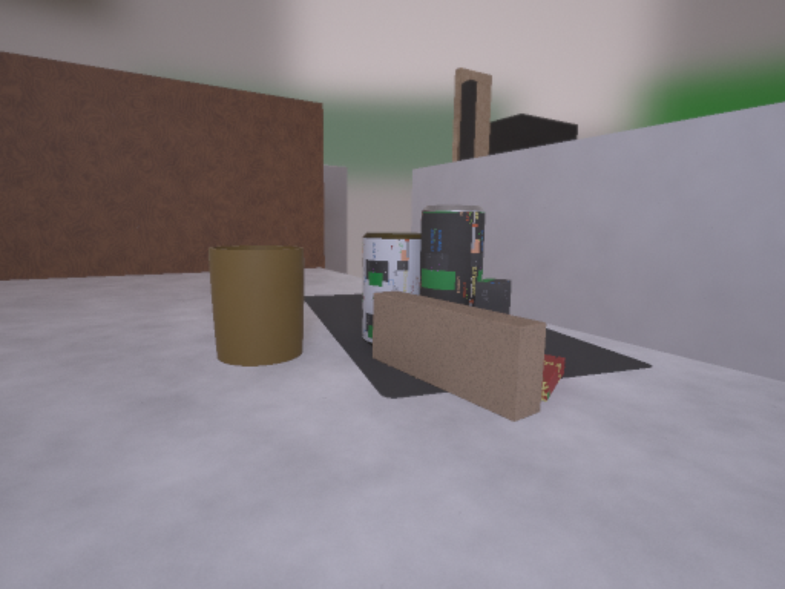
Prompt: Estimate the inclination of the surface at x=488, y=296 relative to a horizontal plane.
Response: 90°

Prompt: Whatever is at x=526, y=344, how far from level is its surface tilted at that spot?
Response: 90°

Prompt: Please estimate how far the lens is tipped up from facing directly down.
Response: 81°

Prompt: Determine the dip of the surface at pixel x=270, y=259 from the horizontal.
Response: 90°

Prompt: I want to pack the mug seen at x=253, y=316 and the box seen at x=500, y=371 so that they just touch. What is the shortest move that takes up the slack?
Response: 2.5 inches

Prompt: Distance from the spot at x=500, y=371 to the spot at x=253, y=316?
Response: 7.9 inches

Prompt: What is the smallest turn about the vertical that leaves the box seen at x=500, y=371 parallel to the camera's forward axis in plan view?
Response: 36°

